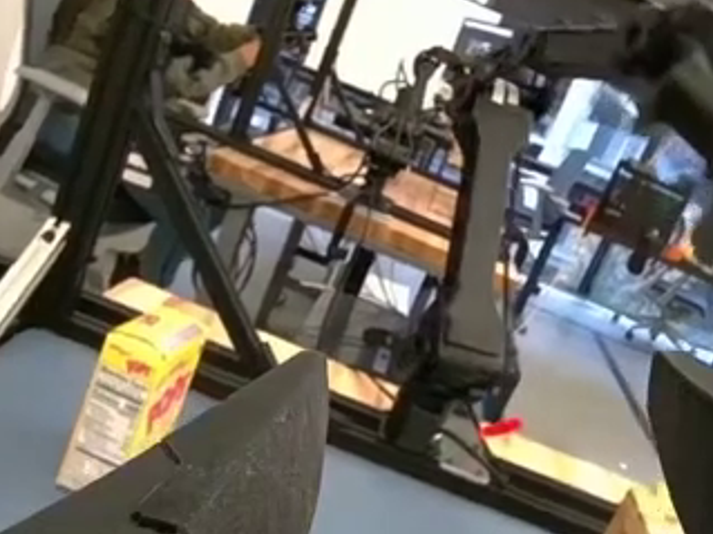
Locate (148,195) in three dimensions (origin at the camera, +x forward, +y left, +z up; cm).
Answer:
(190.3, 51.7, 18.0)

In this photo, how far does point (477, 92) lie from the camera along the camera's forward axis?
715 millimetres

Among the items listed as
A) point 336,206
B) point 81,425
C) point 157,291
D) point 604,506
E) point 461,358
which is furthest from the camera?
point 336,206

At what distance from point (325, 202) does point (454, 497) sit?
1056 millimetres

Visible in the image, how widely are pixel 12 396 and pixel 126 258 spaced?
1467mm

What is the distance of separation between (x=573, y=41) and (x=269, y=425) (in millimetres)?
584

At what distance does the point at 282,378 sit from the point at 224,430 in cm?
1.7

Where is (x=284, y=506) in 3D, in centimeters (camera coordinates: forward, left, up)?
(8.6, 0.8, -2.8)

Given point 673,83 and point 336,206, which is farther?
point 336,206

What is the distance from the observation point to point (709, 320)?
14.971 ft

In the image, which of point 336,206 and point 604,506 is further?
point 336,206

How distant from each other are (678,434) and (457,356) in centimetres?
56.4

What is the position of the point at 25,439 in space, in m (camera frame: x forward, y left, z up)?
(0.555, 0.238, -0.125)

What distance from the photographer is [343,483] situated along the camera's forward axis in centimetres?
64.6

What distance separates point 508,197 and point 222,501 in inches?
25.75

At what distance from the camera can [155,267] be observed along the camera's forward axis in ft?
6.443

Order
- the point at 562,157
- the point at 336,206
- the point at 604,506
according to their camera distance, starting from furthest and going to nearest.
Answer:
the point at 562,157 > the point at 336,206 > the point at 604,506

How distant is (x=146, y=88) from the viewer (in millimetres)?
647

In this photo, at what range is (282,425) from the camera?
0.085 m

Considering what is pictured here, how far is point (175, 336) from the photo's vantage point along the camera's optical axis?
516 mm

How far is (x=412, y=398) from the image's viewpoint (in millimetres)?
697

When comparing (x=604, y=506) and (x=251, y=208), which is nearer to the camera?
(x=604, y=506)

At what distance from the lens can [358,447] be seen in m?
0.696
